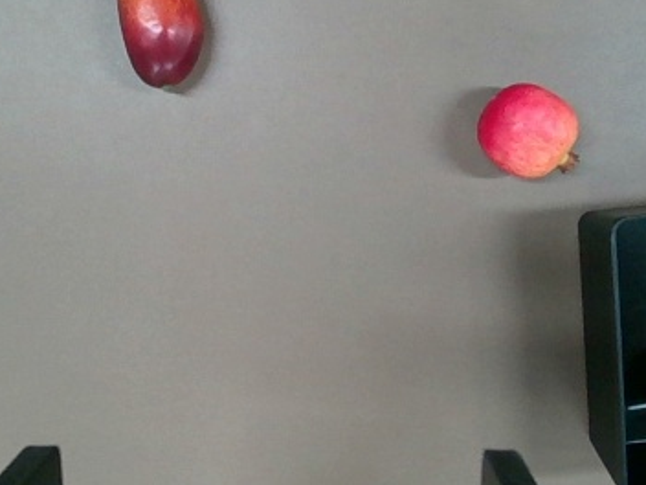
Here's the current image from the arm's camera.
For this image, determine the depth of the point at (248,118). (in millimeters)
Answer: 623 mm
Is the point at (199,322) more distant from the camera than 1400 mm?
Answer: no
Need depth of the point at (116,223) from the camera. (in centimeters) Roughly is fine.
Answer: 64 cm
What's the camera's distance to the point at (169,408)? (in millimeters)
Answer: 669 mm
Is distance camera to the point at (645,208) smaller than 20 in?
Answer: no
